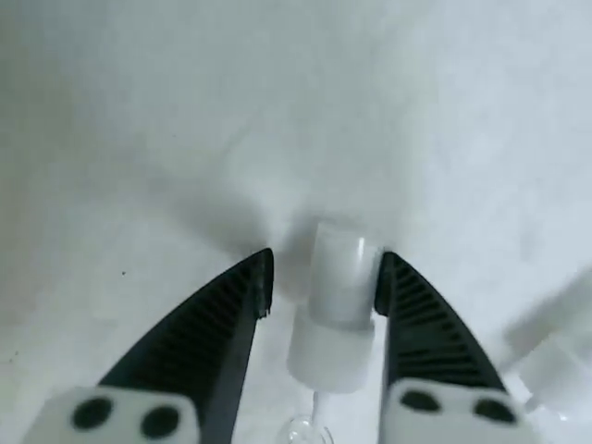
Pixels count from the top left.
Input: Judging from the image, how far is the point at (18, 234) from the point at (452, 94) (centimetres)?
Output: Around 13.1 centimetres.
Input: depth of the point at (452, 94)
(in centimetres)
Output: Depth: 10.8 centimetres.
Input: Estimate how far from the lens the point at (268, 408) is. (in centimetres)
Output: About 15.5 centimetres.
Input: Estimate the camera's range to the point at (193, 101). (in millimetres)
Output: Somewhere near 110 millimetres.
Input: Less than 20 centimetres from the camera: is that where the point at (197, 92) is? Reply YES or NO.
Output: YES.
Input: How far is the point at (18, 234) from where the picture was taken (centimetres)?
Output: I'd say 12.6 centimetres.
